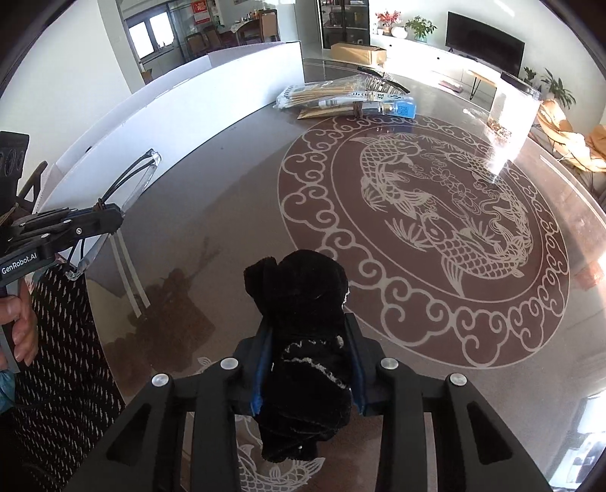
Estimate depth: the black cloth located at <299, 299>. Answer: 0.106 metres
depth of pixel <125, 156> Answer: 0.198 metres
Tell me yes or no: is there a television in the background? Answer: Yes, there is one.
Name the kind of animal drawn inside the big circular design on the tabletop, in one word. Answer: Fish
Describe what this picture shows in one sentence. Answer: A gripper holds a bundle of black fabric over a shiny, decorated table, with another gripper device in someone's hand at the left and a bright living space behind.
